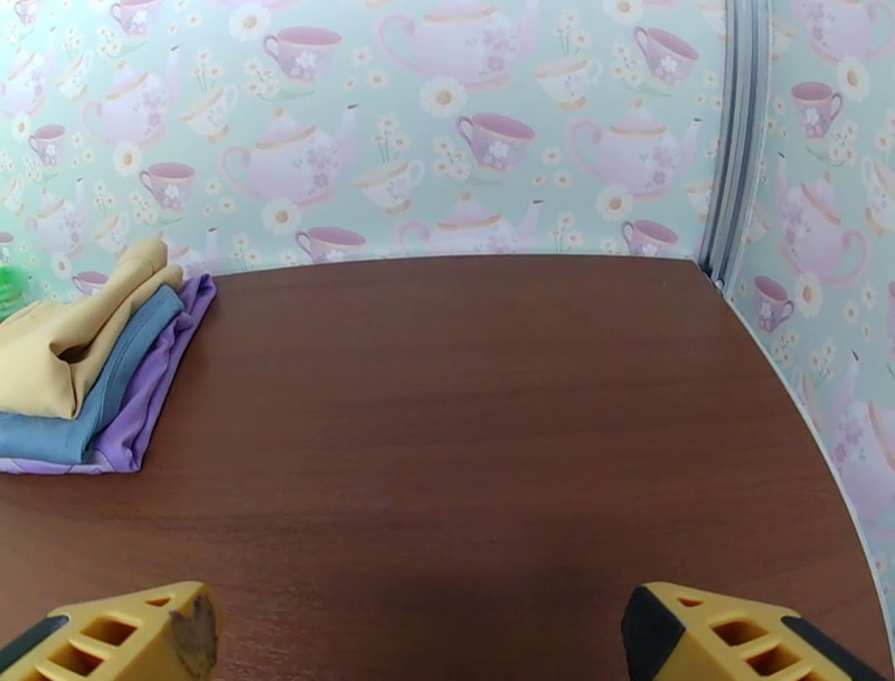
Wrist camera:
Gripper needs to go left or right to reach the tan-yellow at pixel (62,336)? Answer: left
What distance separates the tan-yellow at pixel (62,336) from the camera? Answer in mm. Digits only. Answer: 210
